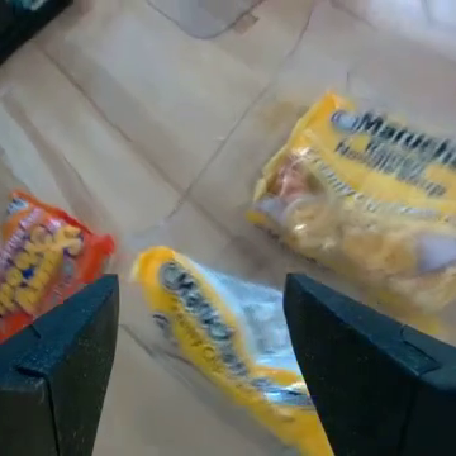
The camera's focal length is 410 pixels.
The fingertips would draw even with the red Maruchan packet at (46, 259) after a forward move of 18.3 centimetres.
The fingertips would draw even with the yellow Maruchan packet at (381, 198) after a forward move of 14.6 centimetres.
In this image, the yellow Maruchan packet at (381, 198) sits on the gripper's right.
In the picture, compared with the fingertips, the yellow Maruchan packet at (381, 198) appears higher.
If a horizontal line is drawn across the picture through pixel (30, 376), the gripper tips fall above it.
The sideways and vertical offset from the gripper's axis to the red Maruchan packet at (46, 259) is 10.5 centimetres to the left and 7.5 centimetres down.
